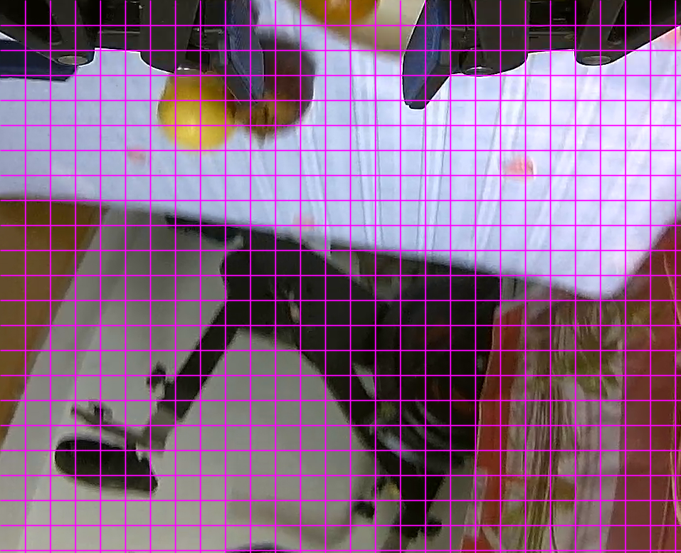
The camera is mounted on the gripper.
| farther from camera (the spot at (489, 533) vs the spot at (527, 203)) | the spot at (489, 533) |
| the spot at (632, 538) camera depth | 65.9 centimetres |
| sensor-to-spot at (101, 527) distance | 112.6 centimetres |
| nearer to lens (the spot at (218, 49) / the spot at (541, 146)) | the spot at (218, 49) |
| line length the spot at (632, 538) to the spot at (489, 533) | 35.7 centimetres |
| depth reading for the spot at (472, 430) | 123.4 centimetres |
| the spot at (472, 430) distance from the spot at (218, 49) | 126.1 centimetres |
